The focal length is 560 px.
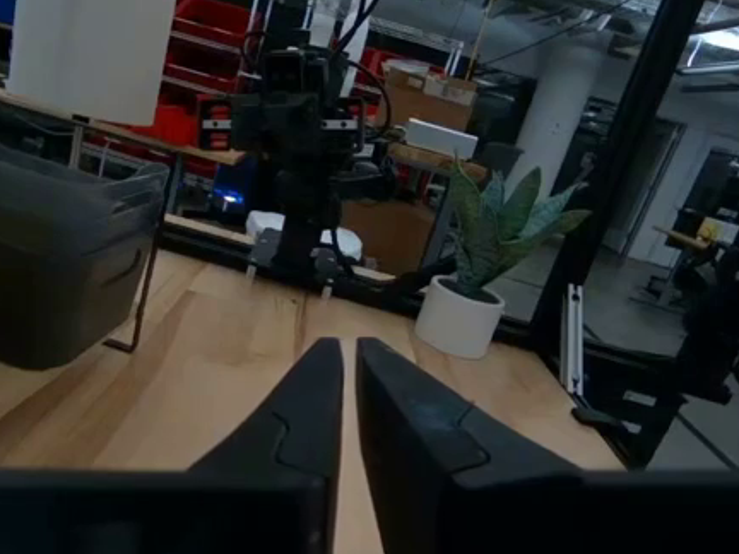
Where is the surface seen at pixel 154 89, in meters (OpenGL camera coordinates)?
(-0.249, 0.218, -0.614)

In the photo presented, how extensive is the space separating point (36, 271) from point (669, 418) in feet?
2.764

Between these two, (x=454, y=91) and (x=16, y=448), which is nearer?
(x=16, y=448)

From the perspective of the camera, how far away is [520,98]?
4.663 metres

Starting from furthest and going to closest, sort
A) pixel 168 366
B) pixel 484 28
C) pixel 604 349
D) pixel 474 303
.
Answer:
pixel 484 28, pixel 604 349, pixel 474 303, pixel 168 366

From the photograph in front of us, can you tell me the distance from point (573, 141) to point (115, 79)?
463.5 cm

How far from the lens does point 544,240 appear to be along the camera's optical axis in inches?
26.77

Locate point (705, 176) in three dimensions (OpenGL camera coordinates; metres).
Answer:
(2.729, 0.823, -4.858)

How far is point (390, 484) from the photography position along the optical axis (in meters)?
0.082

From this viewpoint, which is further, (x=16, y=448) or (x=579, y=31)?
(x=579, y=31)

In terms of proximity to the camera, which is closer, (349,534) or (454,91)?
(349,534)

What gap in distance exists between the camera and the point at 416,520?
0.236ft

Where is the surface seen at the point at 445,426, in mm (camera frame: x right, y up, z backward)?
(9, -19, -71)

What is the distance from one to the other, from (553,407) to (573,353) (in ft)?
0.394

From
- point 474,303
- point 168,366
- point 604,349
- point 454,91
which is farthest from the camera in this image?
point 454,91

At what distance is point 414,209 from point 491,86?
8.146 feet

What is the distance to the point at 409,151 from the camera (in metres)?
2.176

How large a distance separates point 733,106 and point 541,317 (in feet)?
16.395

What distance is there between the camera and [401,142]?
2.232 meters

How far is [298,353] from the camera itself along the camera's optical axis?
0.575 metres

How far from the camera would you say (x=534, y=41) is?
4.594 m

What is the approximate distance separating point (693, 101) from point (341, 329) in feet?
16.868

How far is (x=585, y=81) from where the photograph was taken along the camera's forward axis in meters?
4.618
